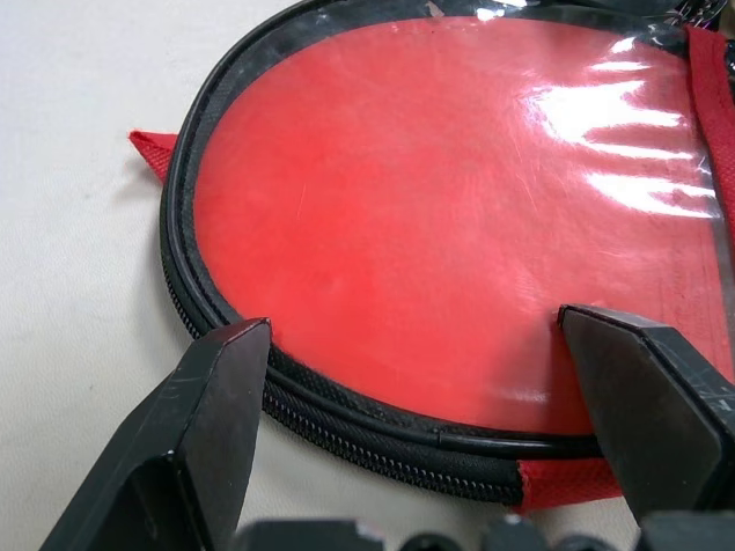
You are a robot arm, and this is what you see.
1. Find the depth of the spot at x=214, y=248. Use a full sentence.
The spot at x=214, y=248 is at a depth of 11.4 centimetres.
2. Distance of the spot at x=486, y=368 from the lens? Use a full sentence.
The spot at x=486, y=368 is at a depth of 9.9 centimetres.
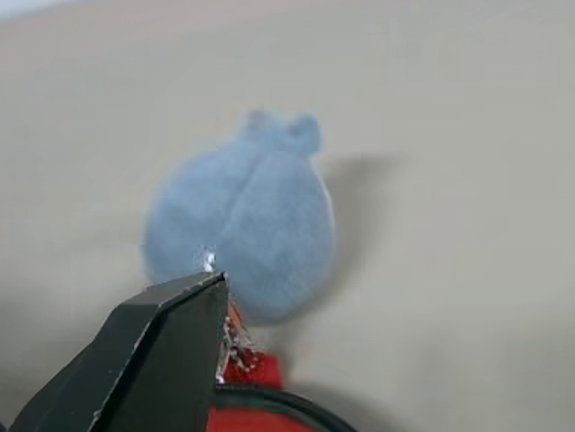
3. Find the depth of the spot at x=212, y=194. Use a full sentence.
The spot at x=212, y=194 is at a depth of 22.6 centimetres.
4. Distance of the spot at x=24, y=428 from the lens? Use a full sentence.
The spot at x=24, y=428 is at a depth of 6.4 centimetres.
